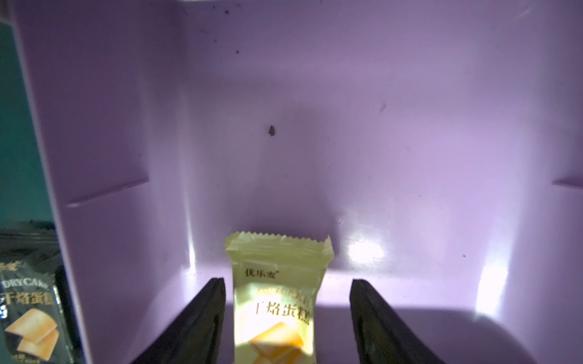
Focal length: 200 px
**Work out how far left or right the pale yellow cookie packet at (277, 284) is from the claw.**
Left by 0.6cm.

